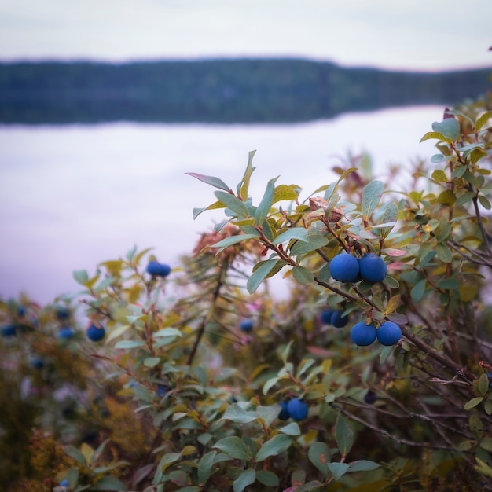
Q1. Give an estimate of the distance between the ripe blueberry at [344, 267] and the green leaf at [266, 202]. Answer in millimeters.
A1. 33 mm.

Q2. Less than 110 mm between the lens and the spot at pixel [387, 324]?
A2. No.

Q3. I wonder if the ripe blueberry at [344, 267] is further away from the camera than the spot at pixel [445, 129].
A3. No.

